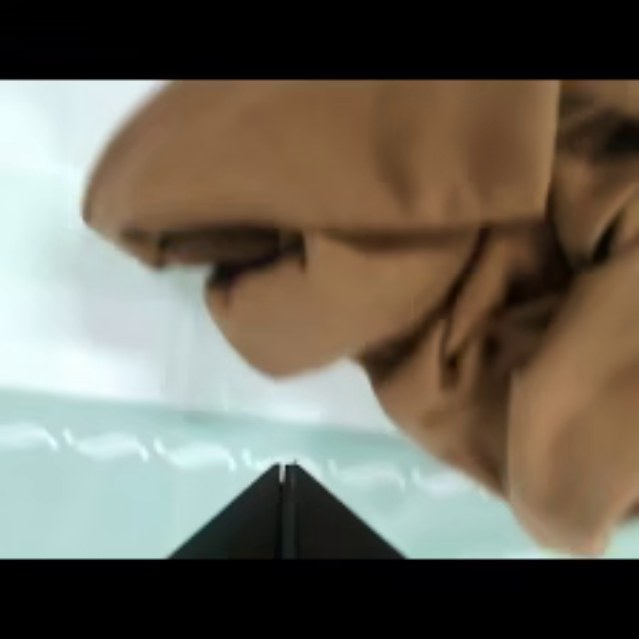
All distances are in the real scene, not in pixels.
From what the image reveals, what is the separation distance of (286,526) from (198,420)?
0.101 meters

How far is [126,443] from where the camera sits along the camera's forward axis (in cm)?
27.1

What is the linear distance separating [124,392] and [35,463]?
0.048 meters

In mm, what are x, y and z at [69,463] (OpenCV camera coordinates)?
(-86, 45, 272)

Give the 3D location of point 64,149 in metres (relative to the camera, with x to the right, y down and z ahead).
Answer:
(-0.077, -0.074, 0.236)

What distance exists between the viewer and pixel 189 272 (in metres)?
0.252

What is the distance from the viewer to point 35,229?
24.4 centimetres

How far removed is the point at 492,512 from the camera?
11.59 inches

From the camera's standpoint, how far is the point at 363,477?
0.284 m

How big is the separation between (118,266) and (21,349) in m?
0.051

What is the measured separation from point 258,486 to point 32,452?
0.440 feet

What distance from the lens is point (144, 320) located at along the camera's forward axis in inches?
10.14

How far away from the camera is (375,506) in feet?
0.947

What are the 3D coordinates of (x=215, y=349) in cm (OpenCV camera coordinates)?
(-2.5, -0.2, 26.3)

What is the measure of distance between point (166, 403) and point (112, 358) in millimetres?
29

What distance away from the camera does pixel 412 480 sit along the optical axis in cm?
28.7

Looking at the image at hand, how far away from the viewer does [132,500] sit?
0.279m

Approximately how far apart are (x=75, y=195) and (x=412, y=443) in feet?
0.554
